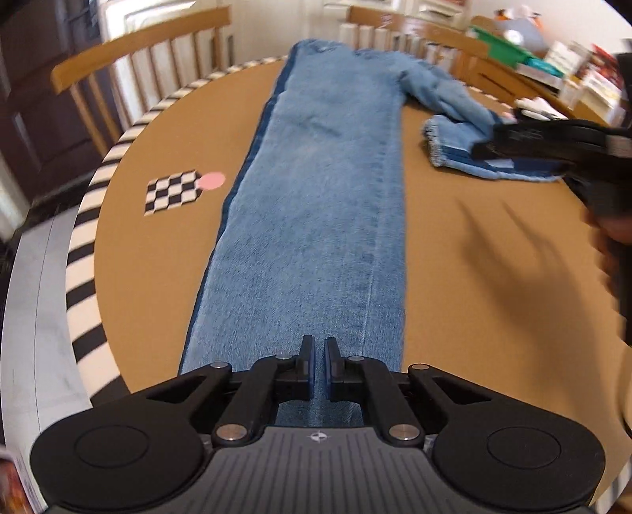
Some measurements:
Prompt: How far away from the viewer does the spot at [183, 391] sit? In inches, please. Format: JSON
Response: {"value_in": 3.1}

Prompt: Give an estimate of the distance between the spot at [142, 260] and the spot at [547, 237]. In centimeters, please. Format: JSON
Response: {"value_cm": 36.6}

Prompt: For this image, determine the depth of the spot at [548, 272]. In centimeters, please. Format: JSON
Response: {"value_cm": 20.7}

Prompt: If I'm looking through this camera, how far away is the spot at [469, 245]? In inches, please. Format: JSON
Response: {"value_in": 8.2}

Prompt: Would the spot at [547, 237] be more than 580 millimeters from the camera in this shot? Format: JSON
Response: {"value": false}

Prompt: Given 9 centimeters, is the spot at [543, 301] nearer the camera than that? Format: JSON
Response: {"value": false}

